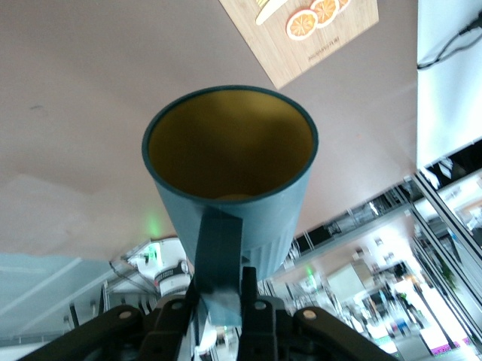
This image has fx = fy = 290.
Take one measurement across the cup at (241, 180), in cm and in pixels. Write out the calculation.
Actual size ~ 7.9 cm
Edges: (142, 156), (303, 196)
Size in the image = sqrt((303 - 142)**2 + (196 - 156)**2) = 166 px
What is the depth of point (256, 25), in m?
0.500
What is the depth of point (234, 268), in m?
0.113
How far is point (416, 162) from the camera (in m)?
1.278
